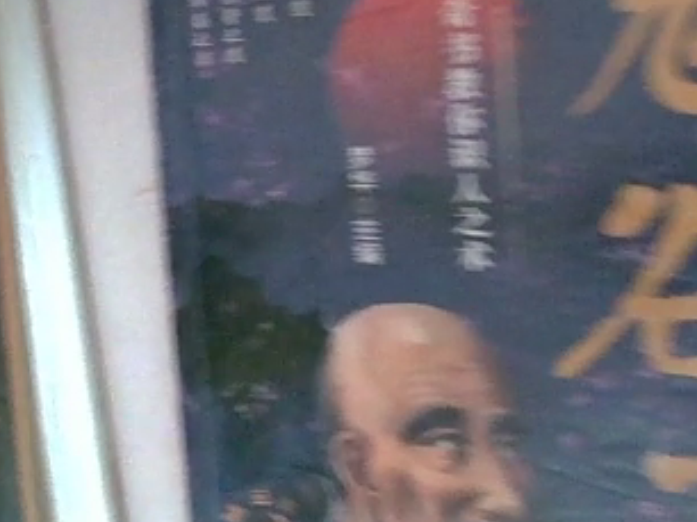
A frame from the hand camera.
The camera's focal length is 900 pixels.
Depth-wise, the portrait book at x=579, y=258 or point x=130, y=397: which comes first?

portrait book at x=579, y=258

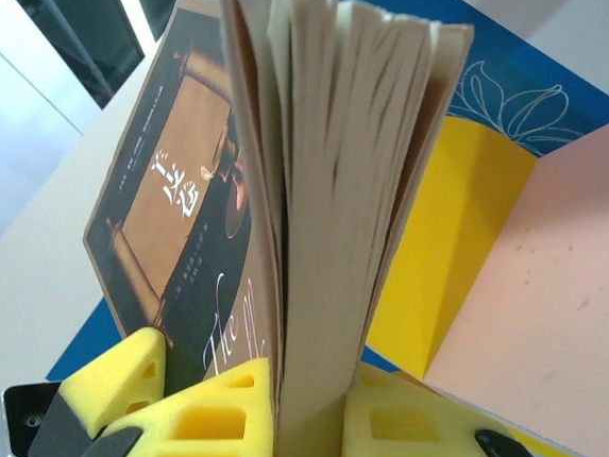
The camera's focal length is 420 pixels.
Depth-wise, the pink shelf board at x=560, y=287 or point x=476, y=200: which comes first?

pink shelf board at x=560, y=287

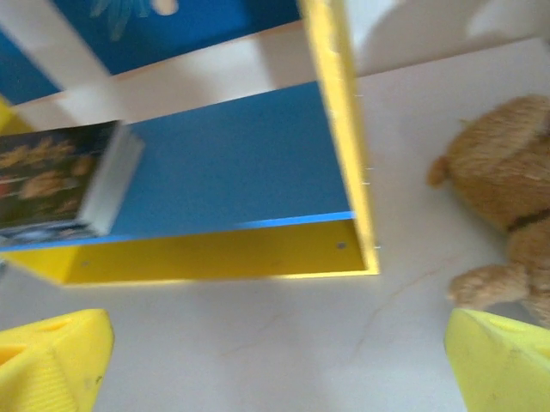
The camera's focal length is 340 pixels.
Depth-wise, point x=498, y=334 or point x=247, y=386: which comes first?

point x=498, y=334

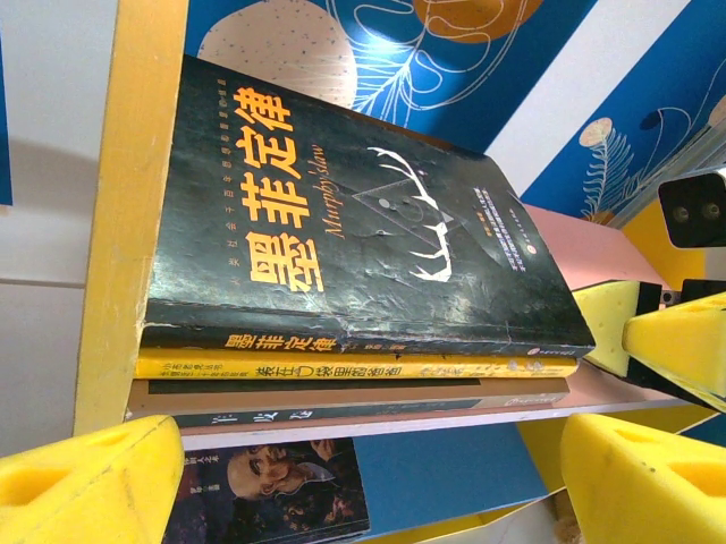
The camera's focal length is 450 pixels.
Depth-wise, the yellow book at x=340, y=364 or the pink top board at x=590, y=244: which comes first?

yellow book

